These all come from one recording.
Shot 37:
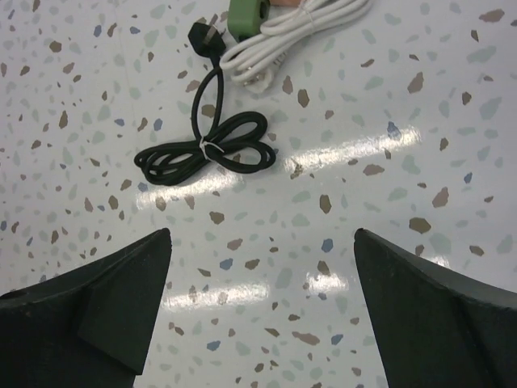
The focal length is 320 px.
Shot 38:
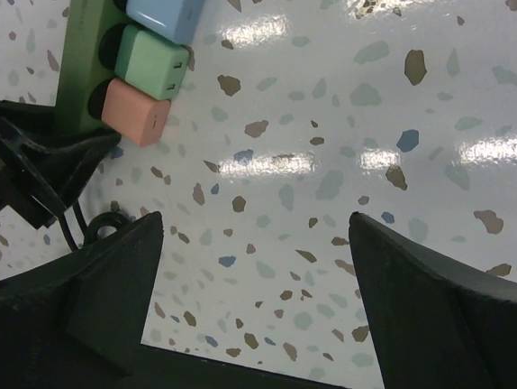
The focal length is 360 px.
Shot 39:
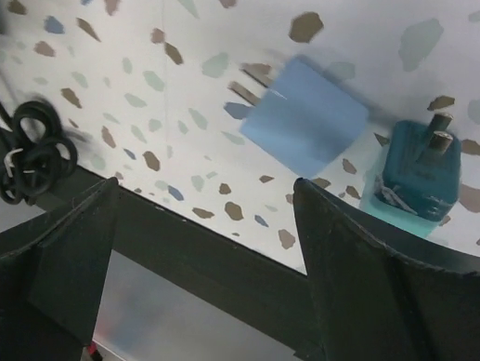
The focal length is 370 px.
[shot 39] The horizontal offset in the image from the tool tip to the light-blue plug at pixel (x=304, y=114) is 4.1 centimetres to the right.
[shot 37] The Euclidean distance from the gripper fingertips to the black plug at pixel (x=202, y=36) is 27.9 centimetres.
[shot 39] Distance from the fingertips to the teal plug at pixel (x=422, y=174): 8.3 centimetres.
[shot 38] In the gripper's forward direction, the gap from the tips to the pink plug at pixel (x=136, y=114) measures 13.1 centimetres.
